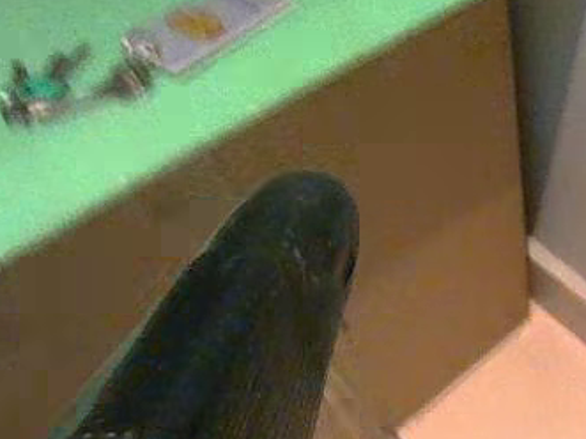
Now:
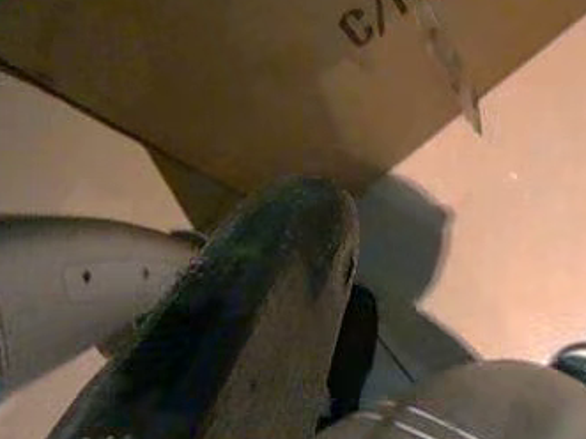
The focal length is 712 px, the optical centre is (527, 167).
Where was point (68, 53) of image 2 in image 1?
out of view
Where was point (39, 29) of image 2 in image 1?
out of view
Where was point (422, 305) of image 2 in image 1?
out of view
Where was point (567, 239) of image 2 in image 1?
out of view
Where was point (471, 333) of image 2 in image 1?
out of view
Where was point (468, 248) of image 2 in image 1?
out of view
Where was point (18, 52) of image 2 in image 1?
out of view
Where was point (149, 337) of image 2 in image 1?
on the gripper
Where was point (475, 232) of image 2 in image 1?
out of view
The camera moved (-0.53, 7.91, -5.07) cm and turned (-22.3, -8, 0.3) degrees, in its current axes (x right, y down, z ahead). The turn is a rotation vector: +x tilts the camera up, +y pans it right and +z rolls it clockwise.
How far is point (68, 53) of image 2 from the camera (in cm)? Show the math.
In image 1: out of view, so can't triangulate
Estimated depth ≈ 42.9 cm
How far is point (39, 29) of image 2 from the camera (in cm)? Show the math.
In image 1: out of view, so can't triangulate
Estimated depth ≈ 39.9 cm
